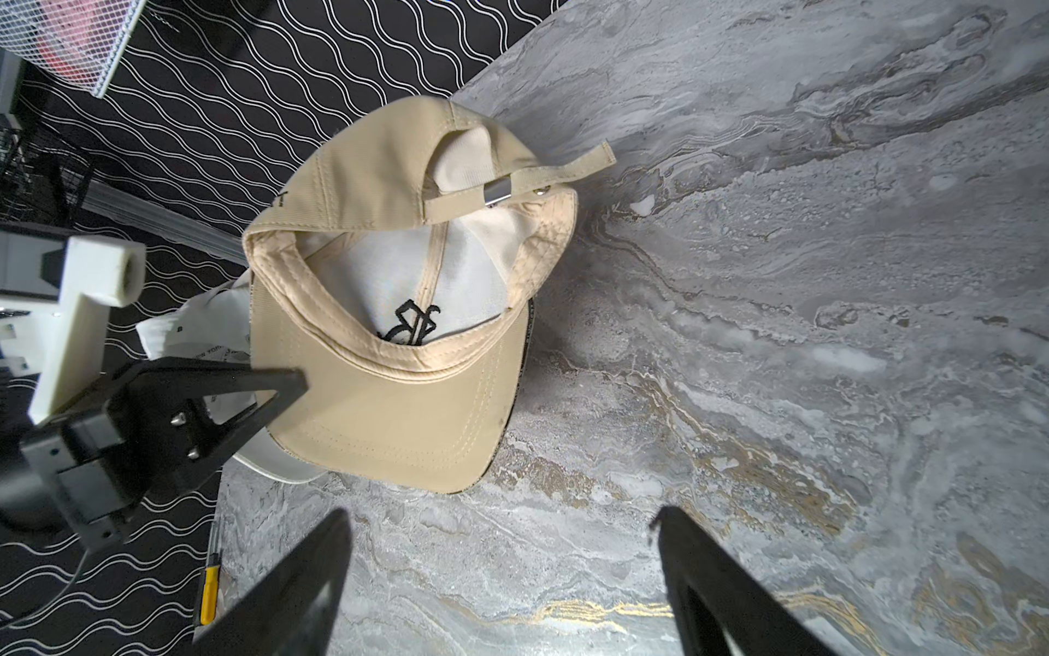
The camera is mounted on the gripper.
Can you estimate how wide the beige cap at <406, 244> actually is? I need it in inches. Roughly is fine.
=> 7 in
